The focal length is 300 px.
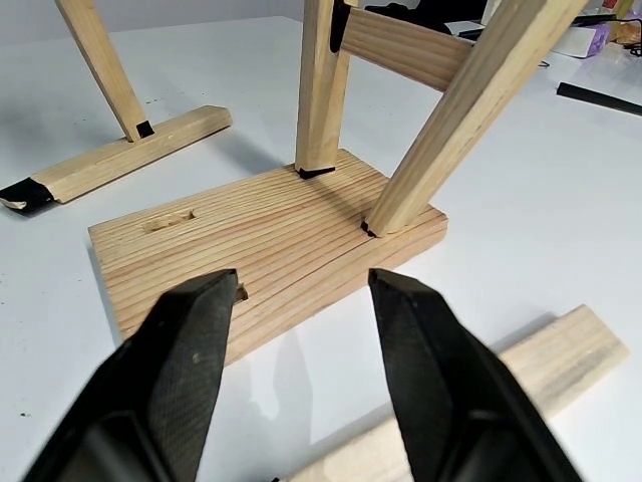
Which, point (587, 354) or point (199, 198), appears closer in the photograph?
point (587, 354)

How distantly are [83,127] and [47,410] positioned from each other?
331 mm

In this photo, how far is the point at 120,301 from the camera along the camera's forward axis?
0.17 meters

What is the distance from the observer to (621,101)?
0.48 meters

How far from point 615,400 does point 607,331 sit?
1.49 inches

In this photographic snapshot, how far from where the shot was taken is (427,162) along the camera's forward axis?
6.85 inches

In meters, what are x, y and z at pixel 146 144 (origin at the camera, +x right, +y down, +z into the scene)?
(-0.166, -0.112, 0.302)

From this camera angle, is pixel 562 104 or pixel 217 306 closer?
pixel 217 306

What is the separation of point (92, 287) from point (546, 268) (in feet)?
1.08

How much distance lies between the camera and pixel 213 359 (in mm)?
82

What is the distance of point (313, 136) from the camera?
24.7 centimetres

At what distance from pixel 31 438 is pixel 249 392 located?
0.343ft

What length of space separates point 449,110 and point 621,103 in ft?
1.84

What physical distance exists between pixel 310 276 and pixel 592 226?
267mm

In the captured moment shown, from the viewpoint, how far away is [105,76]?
258 mm

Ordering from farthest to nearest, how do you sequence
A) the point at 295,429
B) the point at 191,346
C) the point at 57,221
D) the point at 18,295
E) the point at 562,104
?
the point at 562,104 > the point at 57,221 > the point at 18,295 > the point at 295,429 > the point at 191,346

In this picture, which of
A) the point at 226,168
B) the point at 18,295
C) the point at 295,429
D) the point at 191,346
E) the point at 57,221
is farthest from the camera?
the point at 226,168

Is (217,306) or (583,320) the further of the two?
(583,320)

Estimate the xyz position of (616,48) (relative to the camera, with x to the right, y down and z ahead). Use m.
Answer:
(0.793, -0.550, 0.773)

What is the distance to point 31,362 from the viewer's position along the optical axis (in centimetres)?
16.7

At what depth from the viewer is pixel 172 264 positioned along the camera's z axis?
0.19m

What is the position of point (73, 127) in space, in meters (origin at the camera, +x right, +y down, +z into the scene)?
(-0.278, -0.151, 0.350)

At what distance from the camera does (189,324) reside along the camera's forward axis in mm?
69
